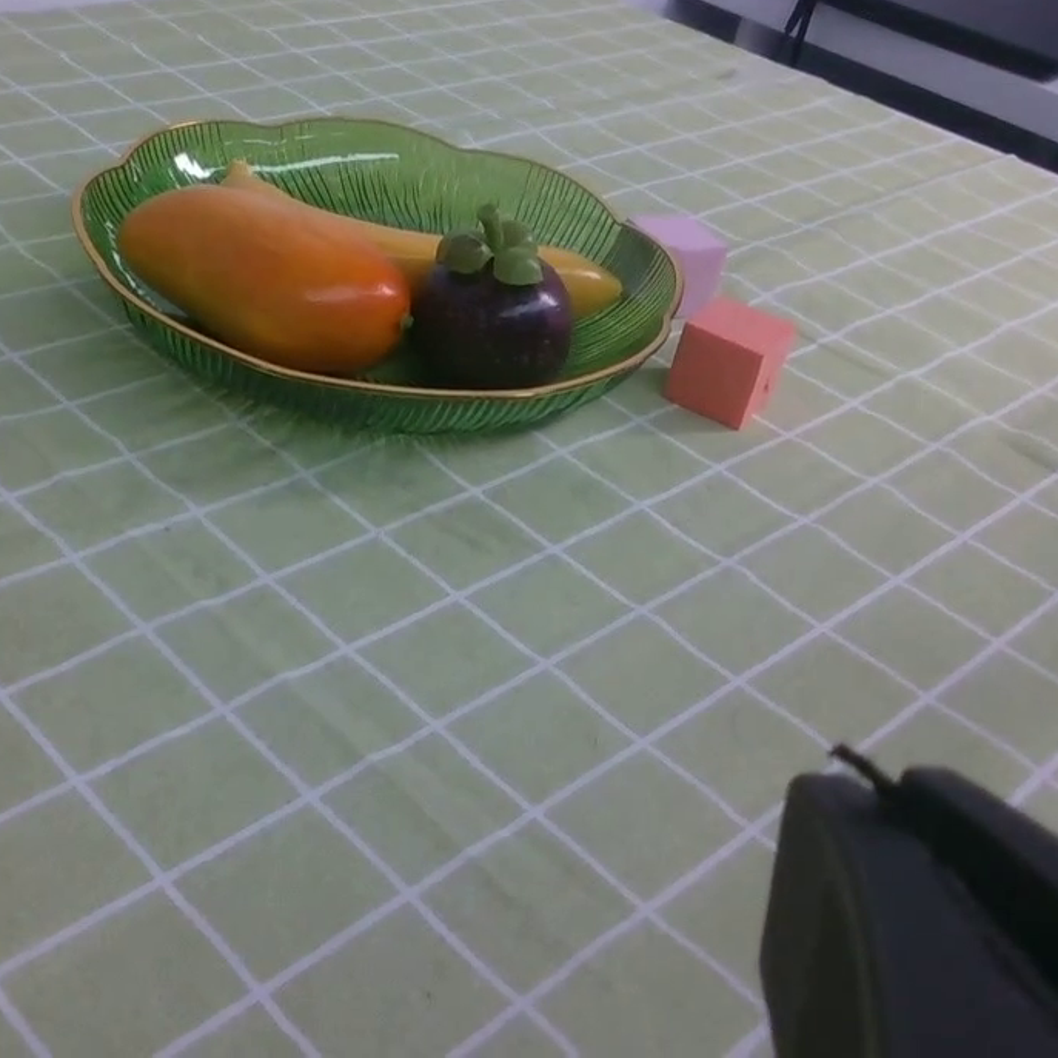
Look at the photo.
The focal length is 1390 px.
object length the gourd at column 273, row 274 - 12.6 cm
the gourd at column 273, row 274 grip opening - 6.3 cm
